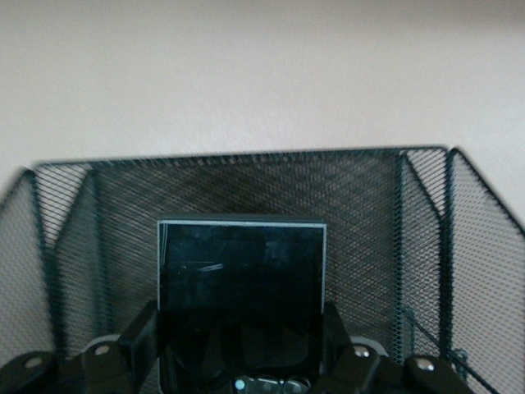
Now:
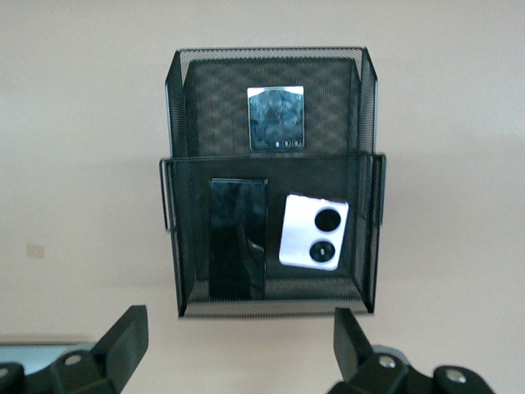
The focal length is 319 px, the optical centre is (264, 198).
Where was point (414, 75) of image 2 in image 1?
[501, 175]
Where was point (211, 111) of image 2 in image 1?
[140, 256]
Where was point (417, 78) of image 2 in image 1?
[507, 180]
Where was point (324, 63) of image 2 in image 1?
[351, 162]
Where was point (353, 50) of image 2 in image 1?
[426, 152]
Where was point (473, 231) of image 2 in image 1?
out of view
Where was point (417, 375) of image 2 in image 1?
on the gripper
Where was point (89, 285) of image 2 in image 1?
out of view
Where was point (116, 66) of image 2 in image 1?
out of view
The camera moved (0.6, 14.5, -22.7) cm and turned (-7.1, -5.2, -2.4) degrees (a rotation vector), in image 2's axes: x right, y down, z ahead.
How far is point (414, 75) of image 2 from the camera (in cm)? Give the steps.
Same point in image 1: (501, 175)
Lens distortion: small
Corrected for the turn = (501, 175) rotated by (7.1, 5.2, 2.4) degrees = (555, 143)
Disparity in x = 555 - 414 = 141 px
Pixels from centre = 555 - 264 = 291 px
Depth = (focal length * move right - pixels from centre * move ahead) / disparity = (319 * 0.6 - 291 * (-22.7)) / 141 = (191.4 - (-6605.7)) / 141 = 6797.1 / 141 = 48.2 cm
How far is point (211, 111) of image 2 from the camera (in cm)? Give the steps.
Same point in image 1: (140, 256)
Lens distortion: small
Corrected for the turn = (140, 256) rotated by (7.1, 5.2, 2.4) degrees = (172, 210)
Disparity in y = 210 - 111 = 99 px
Pixels from centre = 210 - 198 = 12 px
Depth = (focal length * move down - pixels from centre * move ahead) / disparity = (319 * 14.5 - 12 * (-22.7)) / 99 = (4625.5 - (-272.4)) / 99 = 4897.9 / 99 = 49.5 cm
